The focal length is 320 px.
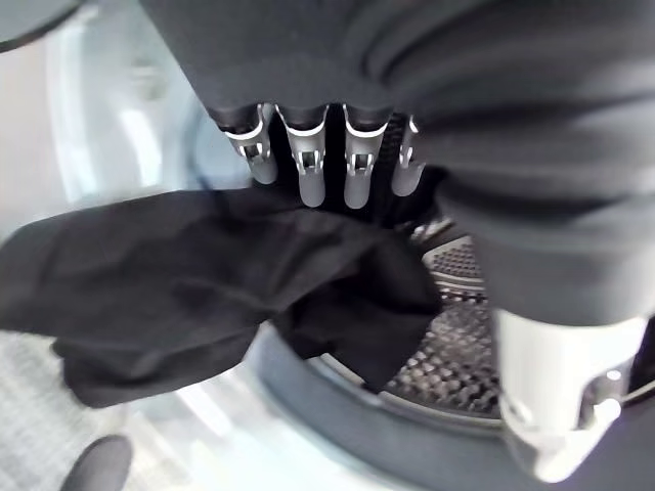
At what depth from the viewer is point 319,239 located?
0.220m

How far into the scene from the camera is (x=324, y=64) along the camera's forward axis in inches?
2.55

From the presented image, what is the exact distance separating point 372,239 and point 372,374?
0.341 ft

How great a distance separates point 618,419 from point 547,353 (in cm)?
14.8

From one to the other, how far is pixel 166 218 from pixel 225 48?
0.529 ft

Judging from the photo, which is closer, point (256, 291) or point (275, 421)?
point (256, 291)

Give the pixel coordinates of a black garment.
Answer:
[205, 285]

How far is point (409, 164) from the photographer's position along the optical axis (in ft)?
0.473

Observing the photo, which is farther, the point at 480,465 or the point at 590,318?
the point at 480,465

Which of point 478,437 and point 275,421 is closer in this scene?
point 478,437

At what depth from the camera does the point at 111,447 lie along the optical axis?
15.97 inches

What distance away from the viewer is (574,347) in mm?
70

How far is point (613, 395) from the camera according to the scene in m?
0.075

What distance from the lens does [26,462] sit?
1.152ft

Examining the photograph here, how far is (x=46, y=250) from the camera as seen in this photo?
0.210 m

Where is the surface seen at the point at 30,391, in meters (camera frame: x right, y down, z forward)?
(-0.352, 0.146, 0.364)

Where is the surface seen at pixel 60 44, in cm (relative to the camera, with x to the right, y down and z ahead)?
(-14.5, -11.7, 16.6)

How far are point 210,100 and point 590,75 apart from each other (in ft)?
0.262
